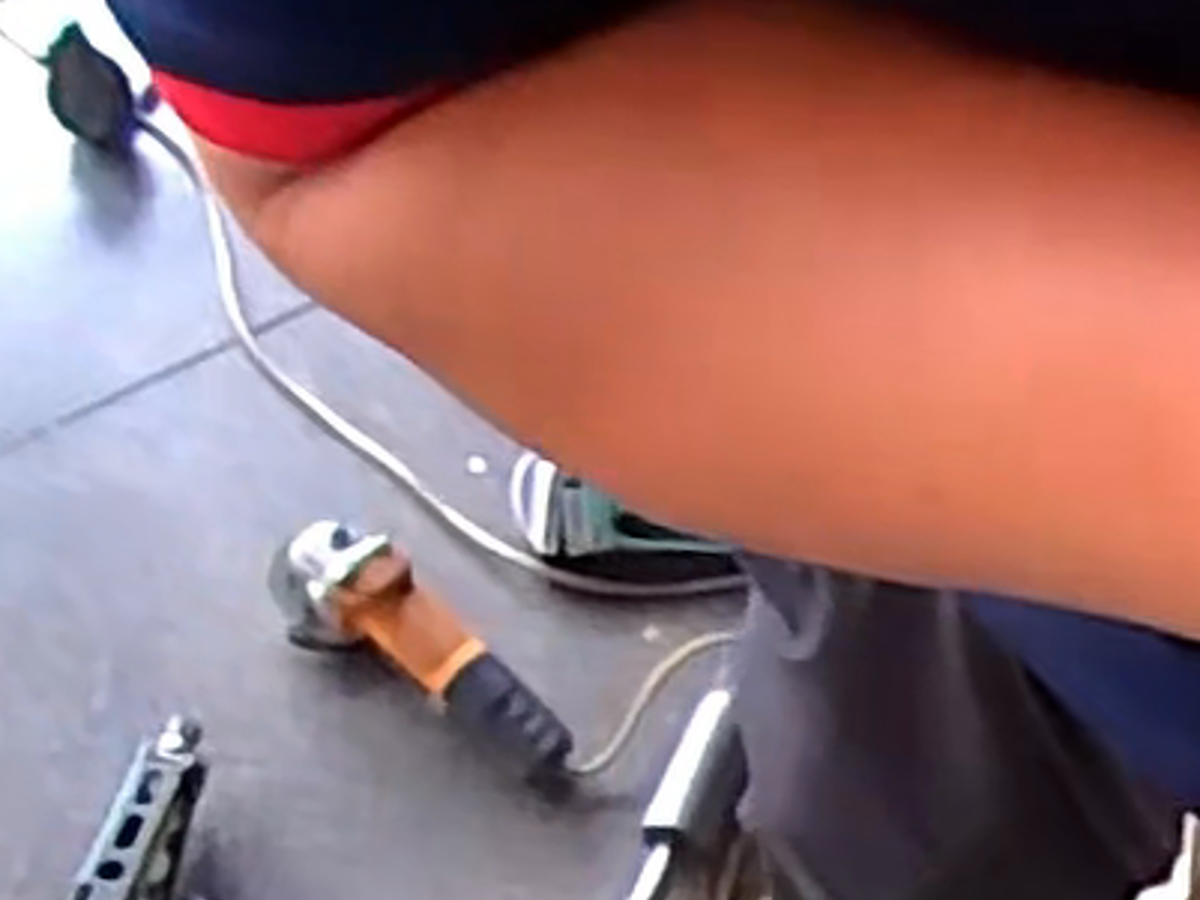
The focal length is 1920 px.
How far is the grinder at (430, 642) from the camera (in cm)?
140.7
